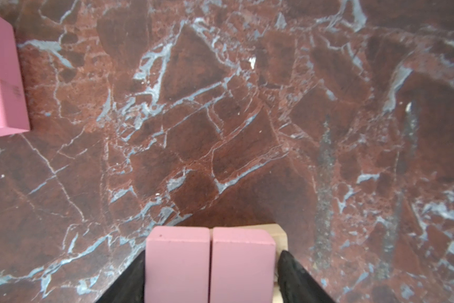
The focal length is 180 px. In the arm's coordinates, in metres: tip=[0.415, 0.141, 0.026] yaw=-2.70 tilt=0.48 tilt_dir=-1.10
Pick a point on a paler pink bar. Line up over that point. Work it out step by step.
Paler pink bar: at (4, 107)
Going straight down, the gripper lands at: (210, 258)
Error right in the image: about -0.110 m
Error up in the image: about 0.076 m
Image right, in the arm's axes = (cos(yaw), sin(yaw)) = (cos(-2.70), sin(-2.70)) = (-0.904, -0.427)
Image up, in the arm's axes = (-sin(yaw), cos(yaw)) = (0.427, -0.904)
Move = error right * image right + error up * image up = -0.110 * (-0.904, -0.427) + 0.076 * (0.427, -0.904) = (0.132, -0.022) m
Goal = tip + move = (0.415, 0.141) + (0.132, -0.022) = (0.547, 0.119) m
Length of the move = sqrt(0.132^2 + (-0.022)^2) = 0.134 m
Lined up to begin with (within 0.02 m)? 0.134 >= 0.02, so no
